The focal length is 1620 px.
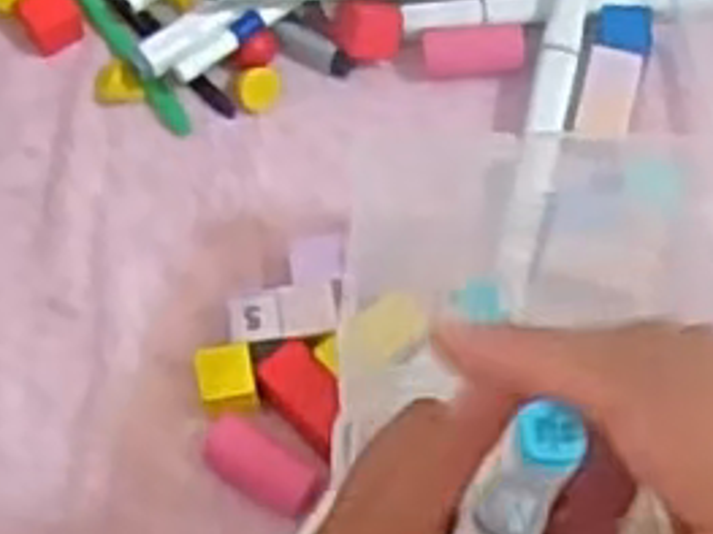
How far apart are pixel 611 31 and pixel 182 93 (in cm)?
17.4

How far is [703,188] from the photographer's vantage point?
2.046 feet

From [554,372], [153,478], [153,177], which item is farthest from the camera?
[153,177]

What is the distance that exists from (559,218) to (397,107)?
8.3 cm

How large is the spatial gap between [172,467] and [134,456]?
0.015 meters

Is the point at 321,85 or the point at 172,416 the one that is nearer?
the point at 172,416

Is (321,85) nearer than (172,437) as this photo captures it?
No

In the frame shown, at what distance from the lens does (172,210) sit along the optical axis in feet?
2.077

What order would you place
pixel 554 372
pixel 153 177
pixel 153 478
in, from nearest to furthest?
pixel 554 372, pixel 153 478, pixel 153 177

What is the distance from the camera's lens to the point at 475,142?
0.635 metres

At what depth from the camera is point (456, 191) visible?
0.625 m

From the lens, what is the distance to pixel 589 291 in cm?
58.9

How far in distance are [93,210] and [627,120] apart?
0.697ft

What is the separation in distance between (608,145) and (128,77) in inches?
7.63

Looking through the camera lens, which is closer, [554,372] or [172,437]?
[554,372]

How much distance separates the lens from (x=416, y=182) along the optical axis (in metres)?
0.629

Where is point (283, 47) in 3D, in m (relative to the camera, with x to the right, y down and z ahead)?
(-0.030, -0.090, 0.656)

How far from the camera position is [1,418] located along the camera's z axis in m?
0.593

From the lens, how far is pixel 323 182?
634 millimetres

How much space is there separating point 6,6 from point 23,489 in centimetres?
20.7

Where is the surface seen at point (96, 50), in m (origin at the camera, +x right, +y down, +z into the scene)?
(-0.108, -0.090, 0.662)

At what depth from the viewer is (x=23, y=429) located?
0.590 metres

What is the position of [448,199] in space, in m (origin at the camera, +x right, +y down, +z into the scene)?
(0.035, -0.026, 0.624)
